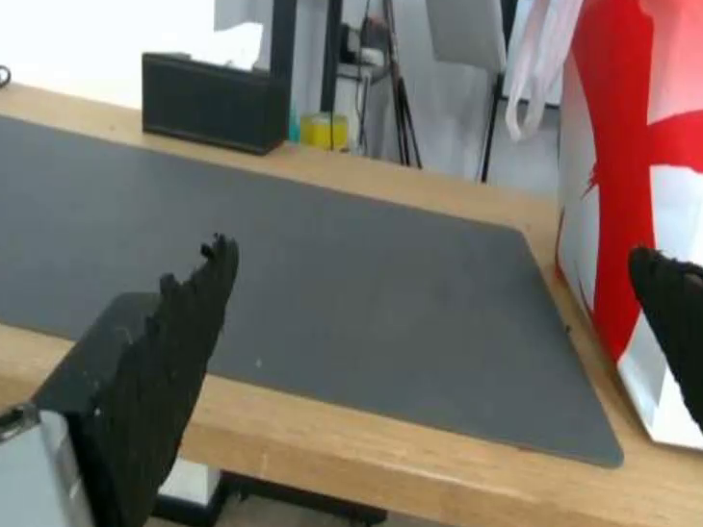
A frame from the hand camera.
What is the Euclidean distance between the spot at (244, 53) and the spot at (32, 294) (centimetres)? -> About 54.3 cm apart.
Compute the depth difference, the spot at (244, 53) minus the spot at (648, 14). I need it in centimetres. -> That's about 55.2 cm.
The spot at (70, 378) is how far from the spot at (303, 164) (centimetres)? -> Straight line: 71.0 cm.
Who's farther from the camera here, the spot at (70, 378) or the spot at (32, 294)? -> Probably the spot at (32, 294).
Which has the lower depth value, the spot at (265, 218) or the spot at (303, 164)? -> The spot at (265, 218) is in front.
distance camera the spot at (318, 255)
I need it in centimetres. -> I'd estimate 48.4 cm.
